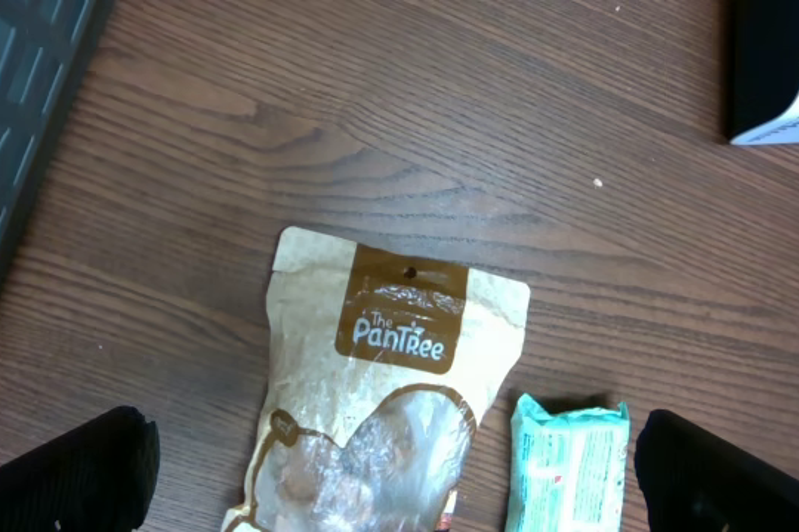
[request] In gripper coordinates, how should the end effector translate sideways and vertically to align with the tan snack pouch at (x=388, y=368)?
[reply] 0.4 cm to the right / 9.7 cm down.
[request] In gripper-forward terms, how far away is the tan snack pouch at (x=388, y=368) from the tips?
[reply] Roughly 14.4 cm.
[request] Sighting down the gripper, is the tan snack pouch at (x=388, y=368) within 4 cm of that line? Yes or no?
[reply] no
